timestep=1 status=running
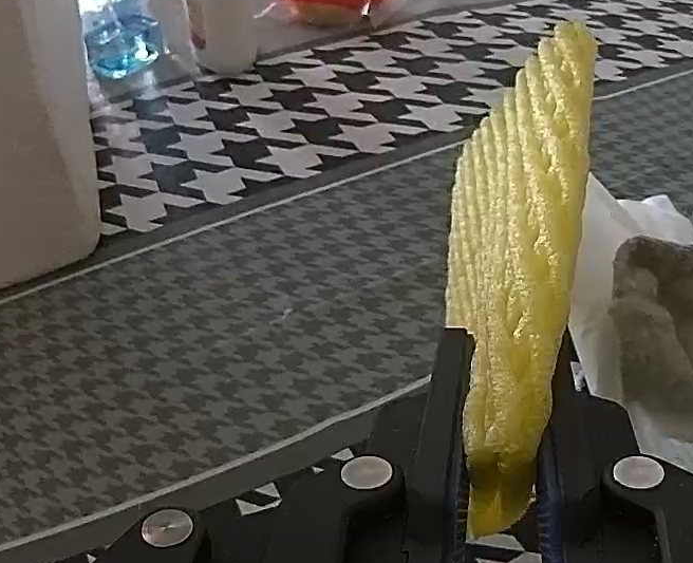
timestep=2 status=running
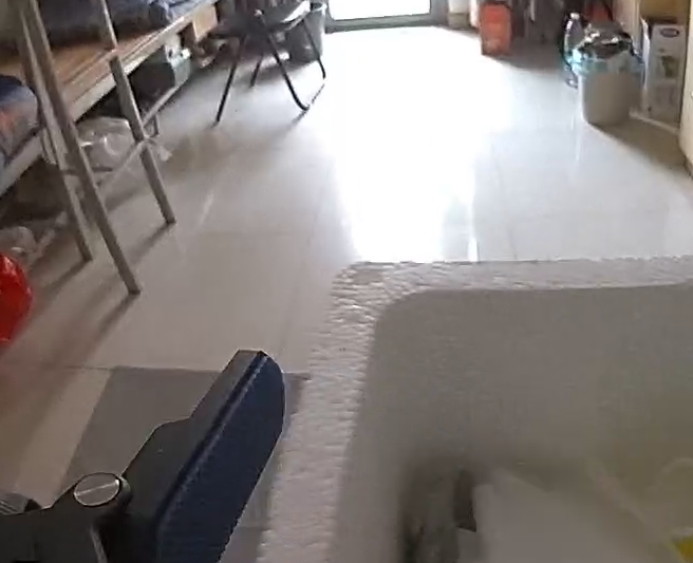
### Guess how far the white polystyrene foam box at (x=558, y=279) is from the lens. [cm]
20.9

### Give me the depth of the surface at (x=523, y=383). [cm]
22.7

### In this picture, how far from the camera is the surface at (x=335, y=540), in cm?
15.0

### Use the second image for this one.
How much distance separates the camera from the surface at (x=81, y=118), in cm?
223.7

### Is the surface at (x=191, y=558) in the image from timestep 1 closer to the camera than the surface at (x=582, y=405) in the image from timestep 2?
yes

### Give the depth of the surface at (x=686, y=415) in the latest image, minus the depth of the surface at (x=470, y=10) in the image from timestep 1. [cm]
-16.7

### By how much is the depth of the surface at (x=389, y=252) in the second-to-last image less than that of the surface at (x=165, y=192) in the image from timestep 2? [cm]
181.8

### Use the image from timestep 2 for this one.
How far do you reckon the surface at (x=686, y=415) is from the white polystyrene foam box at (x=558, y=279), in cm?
8.0

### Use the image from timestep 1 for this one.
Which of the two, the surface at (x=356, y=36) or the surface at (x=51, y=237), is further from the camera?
surface at (x=356, y=36)

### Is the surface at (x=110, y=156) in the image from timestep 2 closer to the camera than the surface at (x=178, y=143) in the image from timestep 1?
no

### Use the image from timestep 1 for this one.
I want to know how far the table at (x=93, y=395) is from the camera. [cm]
20.5

